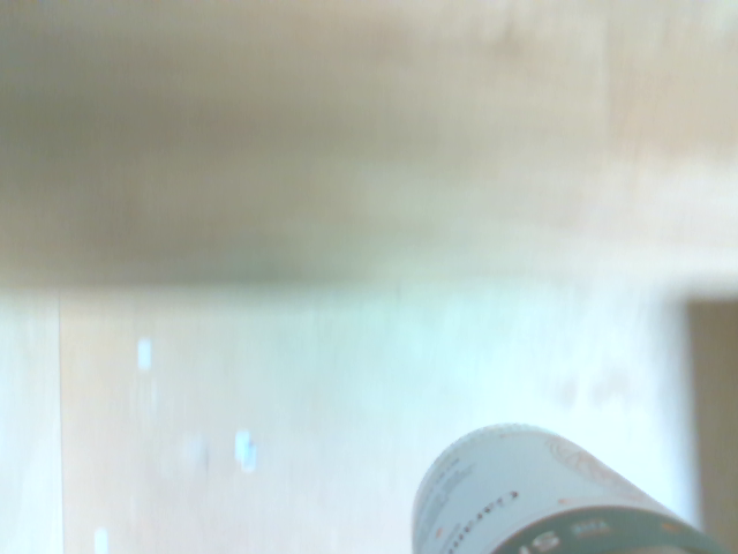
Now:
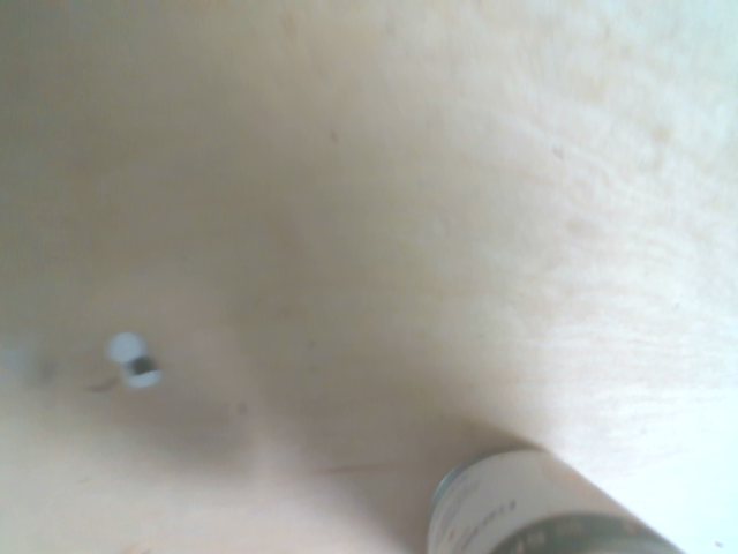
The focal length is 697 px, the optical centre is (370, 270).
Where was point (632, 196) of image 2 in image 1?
[460, 406]
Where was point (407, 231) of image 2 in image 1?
[364, 420]
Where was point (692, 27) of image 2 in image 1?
[484, 335]
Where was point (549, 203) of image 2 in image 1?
[424, 409]
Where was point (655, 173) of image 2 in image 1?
[469, 396]
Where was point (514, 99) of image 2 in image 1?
[409, 365]
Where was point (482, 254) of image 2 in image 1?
[396, 431]
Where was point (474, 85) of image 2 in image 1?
[392, 359]
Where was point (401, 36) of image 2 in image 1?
[361, 338]
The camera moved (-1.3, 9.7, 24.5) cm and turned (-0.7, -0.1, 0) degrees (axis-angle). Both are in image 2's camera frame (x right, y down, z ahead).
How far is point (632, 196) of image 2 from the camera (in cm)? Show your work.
Same point in image 1: (460, 406)
Lens distortion: small
Without the rotation = (460, 406) rotated by (0.7, 0.1, 0) degrees = (461, 397)
Disparity in y = 397 - 196 = 201 px
Pixels from centre = 397 - 270 = 127 px
Depth = (focal length * move down - pixels from centre * move ahead) / disparity = (697 * 9.7 - 127 * 24.5) / 201 = (6760.9 - 3111.5) / 201 = 3649.4 / 201 = 18.2 cm
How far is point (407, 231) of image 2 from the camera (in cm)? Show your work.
Same point in image 1: (364, 420)
Lens distortion: small
Without the rotation = (364, 420) rotated by (0.7, 0.1, 0) degrees = (365, 411)
Disparity in y = 411 - 231 = 180 px
Pixels from centre = 411 - 270 = 141 px
Depth = (focal length * move down - pixels from centre * move ahead) / disparity = (697 * 9.7 - 141 * 24.5) / 180 = (6760.9 - 3454.5) / 180 = 3306.4 / 180 = 18.4 cm
